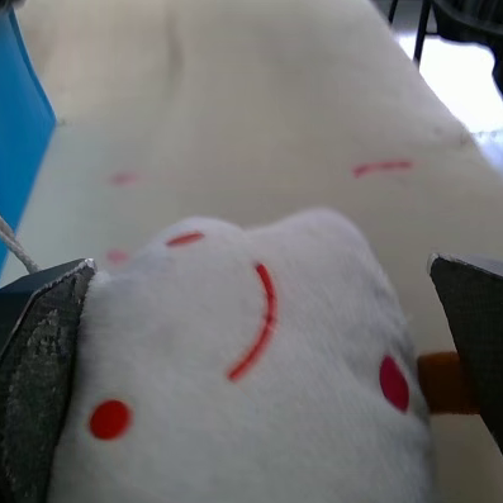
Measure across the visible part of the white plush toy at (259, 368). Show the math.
True size ≈ 5.2 cm
Edge pixels: (79, 368), (414, 368)
Apparent size = 414 - 79 = 335 px
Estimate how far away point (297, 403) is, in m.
0.07
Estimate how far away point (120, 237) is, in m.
0.15
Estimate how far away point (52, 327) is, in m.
0.08
